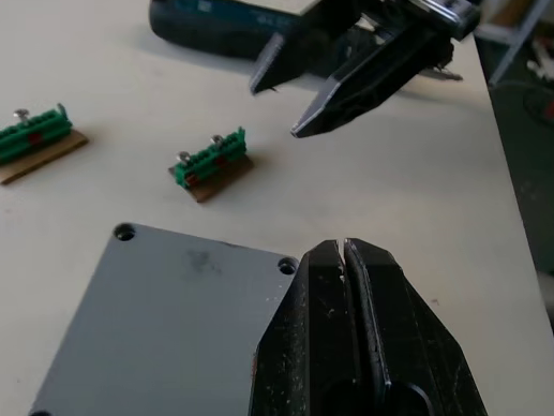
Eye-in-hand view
Operator: Please report how much more distance separates the camera from the spot at <303, 236> than from the spot at <10, 373>.
A) 3 centimetres
B) 6 centimetres
Robot: B
Operator: How long would a straight line from the lid at <161, 347> to the spot at <9, 216> be?
A) 14 centimetres
B) 7 centimetres
Robot: A
Operator: How far is the spot at <96, 295> from the dark blue electric screwdriver at <214, 27>?
A) 45 centimetres
B) 31 centimetres
C) 15 centimetres
D) 22 centimetres
Robot: D
Operator: Find the distance between the lid at <161, 347> and the camera.
A) 13 centimetres
B) 4 centimetres
C) 9 centimetres
D) 6 centimetres
Robot: A
Operator: For the spot at <63, 414> and the spot at <493, 121>, whose distance to the camera is larger?
A) the spot at <63, 414>
B) the spot at <493, 121>
Robot: B
Operator: Tell me how far into the scene the spot at <9, 216> sits, measured from the camera.
A) 32 centimetres
B) 22 centimetres
Robot: B
